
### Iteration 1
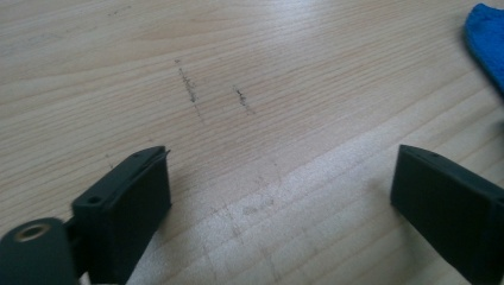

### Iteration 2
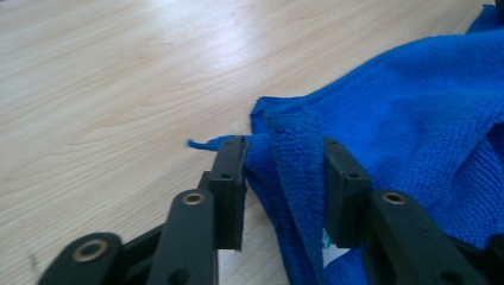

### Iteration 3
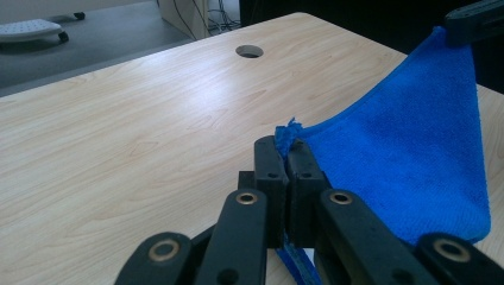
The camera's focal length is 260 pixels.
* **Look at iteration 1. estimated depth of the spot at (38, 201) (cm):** 10.1
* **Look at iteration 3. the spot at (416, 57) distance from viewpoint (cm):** 21.2
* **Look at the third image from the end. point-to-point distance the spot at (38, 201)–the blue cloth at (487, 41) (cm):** 22.1
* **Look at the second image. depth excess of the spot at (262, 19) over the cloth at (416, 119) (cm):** 9.3
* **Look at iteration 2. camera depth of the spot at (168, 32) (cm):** 24.2
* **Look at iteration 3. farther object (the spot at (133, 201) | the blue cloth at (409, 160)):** spot at (133, 201)
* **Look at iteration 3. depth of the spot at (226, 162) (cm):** 27.7
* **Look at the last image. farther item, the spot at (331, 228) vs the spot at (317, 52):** spot at (317, 52)
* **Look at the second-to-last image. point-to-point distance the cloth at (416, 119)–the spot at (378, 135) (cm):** 2.5
